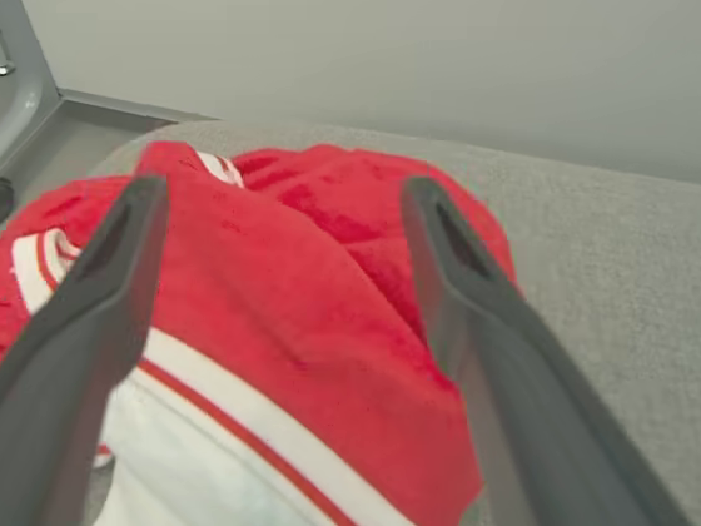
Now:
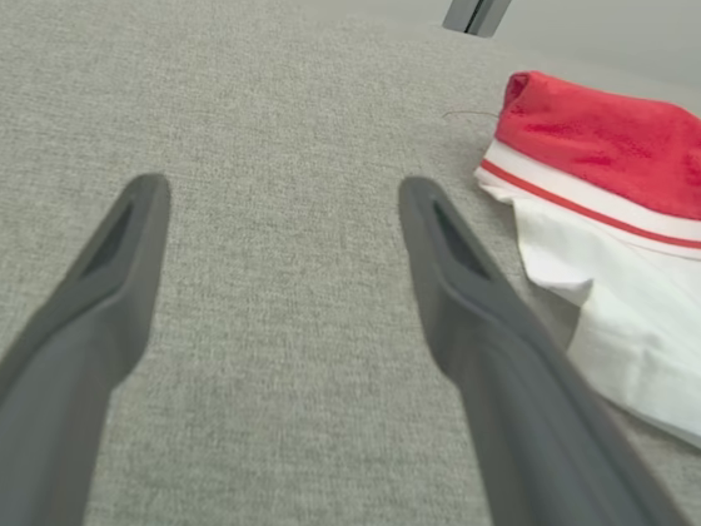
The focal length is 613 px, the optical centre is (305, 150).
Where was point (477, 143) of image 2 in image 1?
out of view
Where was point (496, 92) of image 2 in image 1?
out of view
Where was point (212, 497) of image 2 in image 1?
out of view
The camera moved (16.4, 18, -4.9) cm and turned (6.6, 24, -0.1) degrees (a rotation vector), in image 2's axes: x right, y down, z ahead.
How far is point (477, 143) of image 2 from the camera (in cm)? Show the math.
Same point in image 1: out of view, so can't triangulate
Estimated depth ≈ 26.7 cm
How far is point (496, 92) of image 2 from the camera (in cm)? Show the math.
Same point in image 1: out of view, so can't triangulate
Estimated depth ≈ 32.0 cm
